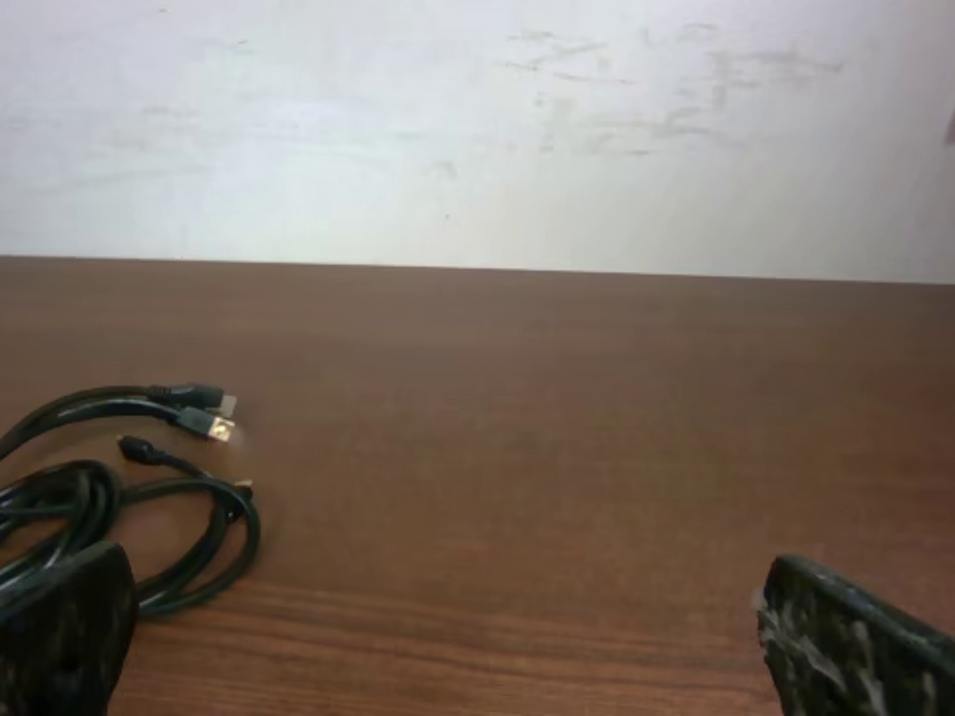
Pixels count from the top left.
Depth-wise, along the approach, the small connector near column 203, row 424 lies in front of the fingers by 10.5 inches.
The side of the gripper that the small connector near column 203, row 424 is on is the left.
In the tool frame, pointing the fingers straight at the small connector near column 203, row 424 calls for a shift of 6.0 inches left and 5.1 inches down.
